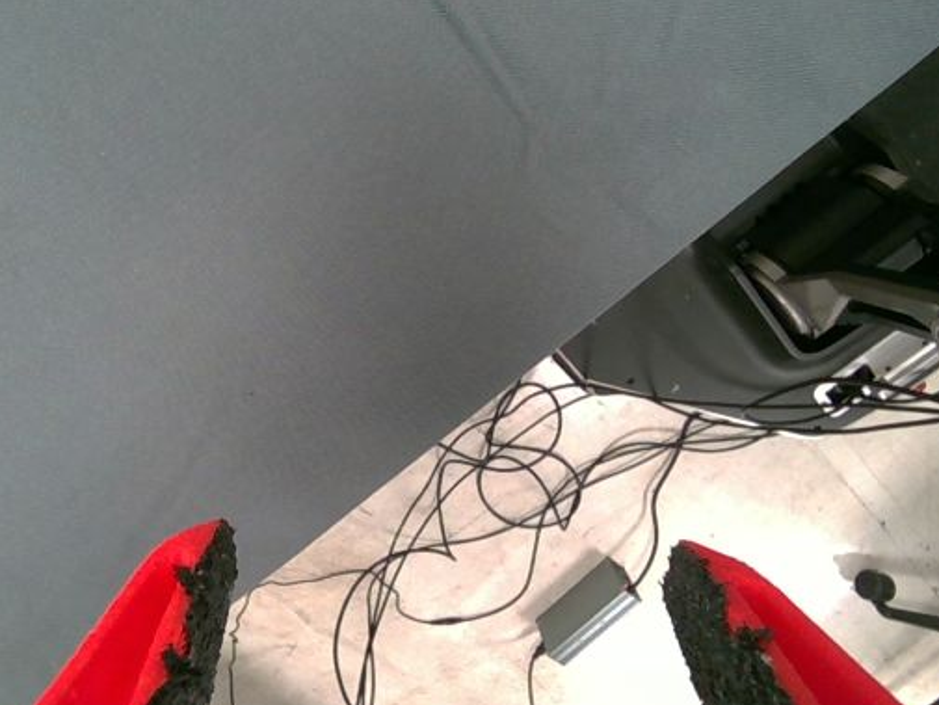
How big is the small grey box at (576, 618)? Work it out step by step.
Real size ≈ 21.8 cm
Edges: (544, 647), (625, 576)
Size in pixels = √((625 − 544)² + (647 − 576)²) = 108 px
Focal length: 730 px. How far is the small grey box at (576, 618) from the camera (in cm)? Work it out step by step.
Distance = focal length × real size / size in pixels = 730 × 21.8 / 108 = 147.4 cm
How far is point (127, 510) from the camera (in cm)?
26.7
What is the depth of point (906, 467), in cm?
138.9
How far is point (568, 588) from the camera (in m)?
1.454
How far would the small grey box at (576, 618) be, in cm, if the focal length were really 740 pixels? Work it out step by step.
Distance = focal length × real size / size in pixels = 740 × 21.8 / 108 = 149.4 cm
